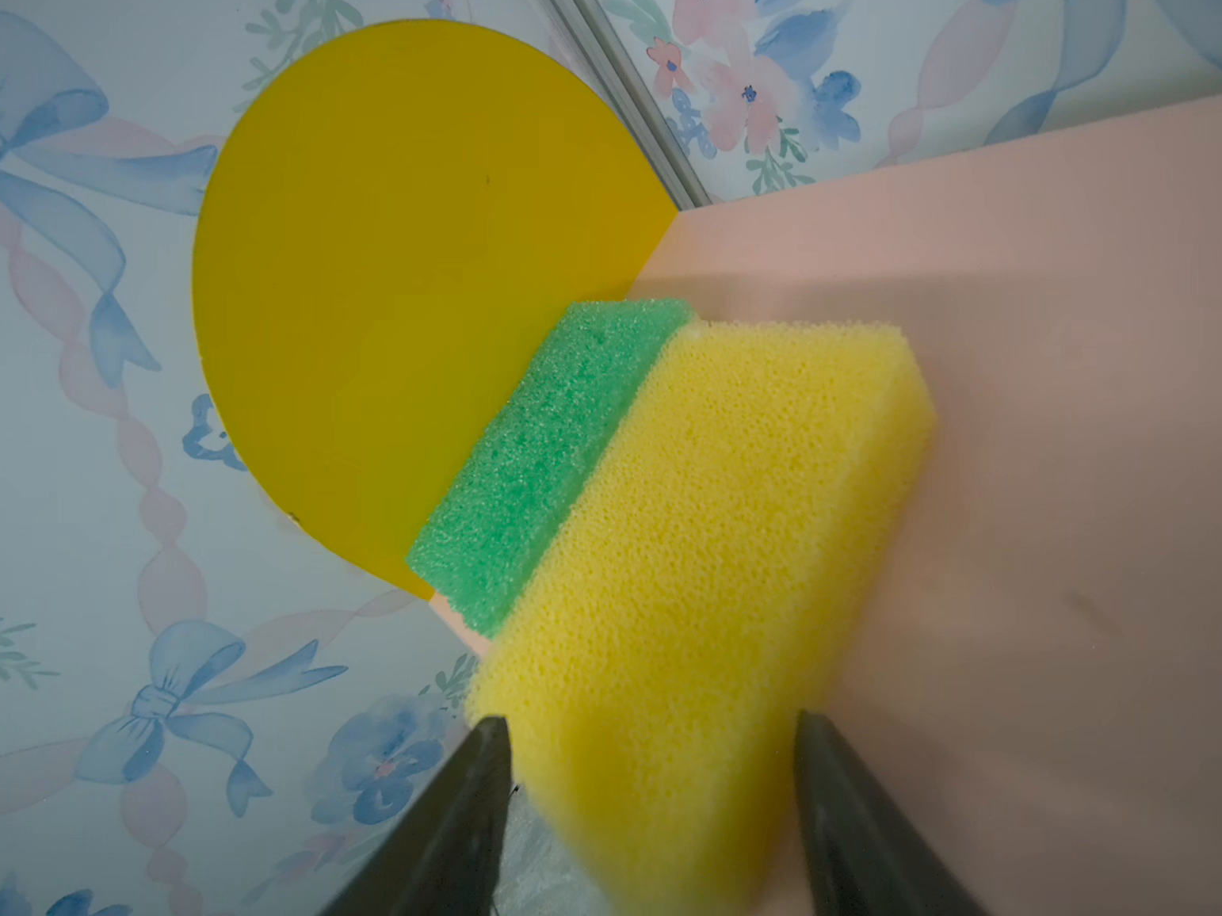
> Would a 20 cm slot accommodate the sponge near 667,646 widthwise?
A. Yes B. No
A
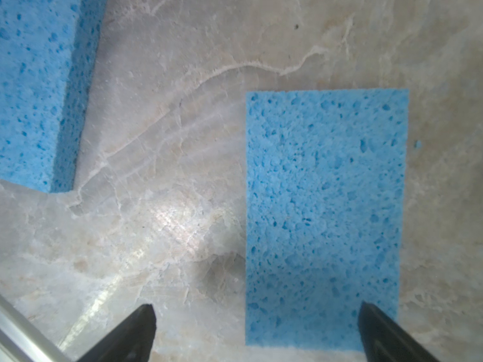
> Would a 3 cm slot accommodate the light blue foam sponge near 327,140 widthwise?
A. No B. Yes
A
